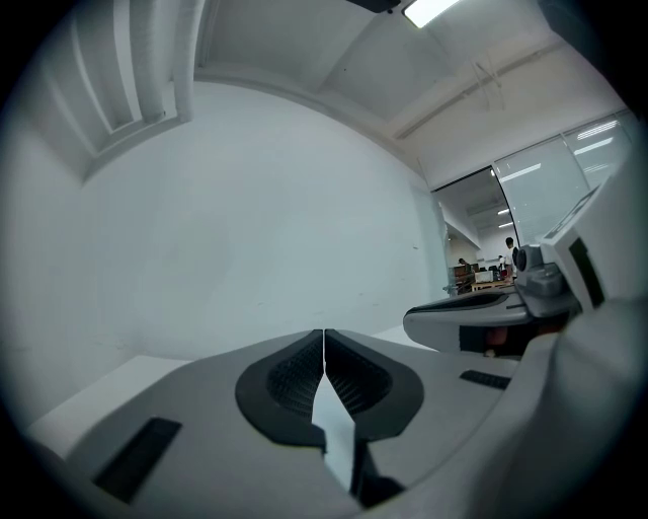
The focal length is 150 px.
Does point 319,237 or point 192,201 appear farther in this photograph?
point 319,237

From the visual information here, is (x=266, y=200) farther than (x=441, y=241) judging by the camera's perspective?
No

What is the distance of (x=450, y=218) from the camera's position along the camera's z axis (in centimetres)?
208.1

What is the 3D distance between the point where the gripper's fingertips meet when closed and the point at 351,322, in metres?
0.760

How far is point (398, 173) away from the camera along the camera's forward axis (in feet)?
4.348

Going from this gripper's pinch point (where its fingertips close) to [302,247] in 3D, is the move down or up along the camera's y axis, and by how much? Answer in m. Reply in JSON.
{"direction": "up", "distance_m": 0.096}

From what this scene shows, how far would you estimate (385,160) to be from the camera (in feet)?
4.069

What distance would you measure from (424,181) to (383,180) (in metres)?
1.041

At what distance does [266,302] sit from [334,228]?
510 mm

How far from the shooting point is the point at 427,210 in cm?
154.1

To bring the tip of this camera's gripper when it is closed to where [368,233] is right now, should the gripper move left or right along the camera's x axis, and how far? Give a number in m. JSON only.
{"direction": "right", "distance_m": 0.275}

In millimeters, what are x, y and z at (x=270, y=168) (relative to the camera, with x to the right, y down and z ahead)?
(-263, -436, 674)

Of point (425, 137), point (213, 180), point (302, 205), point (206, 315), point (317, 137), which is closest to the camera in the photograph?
point (206, 315)

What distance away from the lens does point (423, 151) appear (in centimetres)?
165.6

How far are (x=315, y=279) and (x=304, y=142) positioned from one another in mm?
809

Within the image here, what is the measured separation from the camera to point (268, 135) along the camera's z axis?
68.2 centimetres

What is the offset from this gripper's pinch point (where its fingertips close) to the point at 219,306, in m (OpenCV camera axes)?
(-0.409, 0.138, 0.394)

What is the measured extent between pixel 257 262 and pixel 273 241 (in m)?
0.113

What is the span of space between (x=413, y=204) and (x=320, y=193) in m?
1.091

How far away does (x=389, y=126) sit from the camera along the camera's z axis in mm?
1662

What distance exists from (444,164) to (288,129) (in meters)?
1.928

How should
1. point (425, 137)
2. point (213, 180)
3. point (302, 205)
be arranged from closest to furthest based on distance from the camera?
point (213, 180)
point (302, 205)
point (425, 137)

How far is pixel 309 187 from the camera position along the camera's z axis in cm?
78.0

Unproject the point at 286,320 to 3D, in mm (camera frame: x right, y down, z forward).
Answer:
(-165, 278, 626)

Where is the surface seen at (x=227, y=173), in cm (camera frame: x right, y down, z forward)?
(-42.9, -36.9, 56.5)

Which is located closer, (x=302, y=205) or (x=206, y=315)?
(x=206, y=315)

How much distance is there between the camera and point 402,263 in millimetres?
1108
